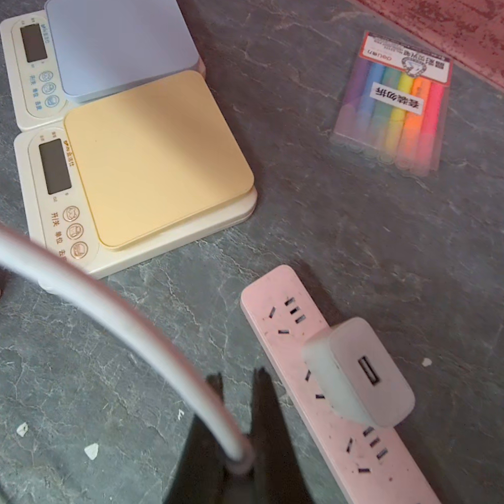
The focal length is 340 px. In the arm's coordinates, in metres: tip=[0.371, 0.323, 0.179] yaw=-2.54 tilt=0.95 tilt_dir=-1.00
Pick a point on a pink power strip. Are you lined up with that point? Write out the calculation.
Pink power strip: at (373, 468)
Going straight down, the gripper lands at: (219, 395)
Offset right in the image ~ 0.091 m
Offset up in the image ~ -0.035 m
Image right, in the arm's axes = (cos(yaw), sin(yaw)) = (cos(-2.54), sin(-2.54)) = (-0.824, -0.566)
Image up, in the arm's axes = (-sin(yaw), cos(yaw)) = (0.566, -0.824)
Move = offset right * image right + offset up * image up = 0.091 * (-0.824, -0.566) + (-0.035) * (0.566, -0.824) = (-0.095, -0.023) m
Goal = tip + move = (0.371, 0.323) + (-0.095, -0.023) = (0.276, 0.300) m
Distance to move = sqrt((-0.095)**2 + (-0.023)**2) = 0.098 m
Lined up (within 0.02 m)? 0.098 >= 0.02, so no
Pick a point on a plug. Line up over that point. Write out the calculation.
Plug: at (367, 389)
Going straight down, the gripper lands at: (219, 395)
Offset right in the image ~ 0.071 m
Offset up in the image ~ 0.002 m
Image right, in the arm's axes = (cos(yaw), sin(yaw)) = (cos(-2.54), sin(-2.54)) = (-0.824, -0.566)
Image up, in the arm's axes = (-sin(yaw), cos(yaw)) = (0.566, -0.824)
Move = offset right * image right + offset up * image up = 0.071 * (-0.824, -0.566) + 0.002 * (0.566, -0.824) = (-0.057, -0.042) m
Goal = tip + move = (0.371, 0.323) + (-0.057, -0.042) = (0.314, 0.281) m
Distance to move = sqrt((-0.057)**2 + (-0.042)**2) = 0.071 m
Lined up before moving (within 0.02 m)? 0.071 >= 0.02, so no
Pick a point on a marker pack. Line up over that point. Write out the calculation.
Marker pack: at (394, 103)
Going straight down, the gripper lands at: (219, 395)
Offset right in the image ~ 0.164 m
Offset up in the image ~ 0.233 m
Image right, in the arm's axes = (cos(yaw), sin(yaw)) = (cos(-2.54), sin(-2.54)) = (-0.824, -0.566)
Image up, in the arm's axes = (-sin(yaw), cos(yaw)) = (0.566, -0.824)
Move = offset right * image right + offset up * image up = 0.164 * (-0.824, -0.566) + 0.233 * (0.566, -0.824) = (-0.003, -0.285) m
Goal = tip + move = (0.371, 0.323) + (-0.003, -0.285) = (0.368, 0.038) m
Distance to move = sqrt((-0.003)**2 + (-0.285)**2) = 0.285 m
Lined up before moving (within 0.02 m)? 0.285 >= 0.02, so no
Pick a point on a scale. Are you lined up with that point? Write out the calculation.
Scale: at (136, 177)
Going straight down, the gripper lands at: (219, 395)
Offset right in the image ~ -0.067 m
Offset up in the image ~ 0.138 m
Image right, in the arm's axes = (cos(yaw), sin(yaw)) = (cos(-2.54), sin(-2.54)) = (-0.824, -0.566)
Image up, in the arm's axes = (-sin(yaw), cos(yaw)) = (0.566, -0.824)
Move = offset right * image right + offset up * image up = -0.067 * (-0.824, -0.566) + 0.138 * (0.566, -0.824) = (0.133, -0.076) m
Goal = tip + move = (0.371, 0.323) + (0.133, -0.076) = (0.504, 0.247) m
Distance to move = sqrt(0.133**2 + (-0.076)**2) = 0.153 m
Lined up (within 0.02 m)? 0.153 >= 0.02, so no
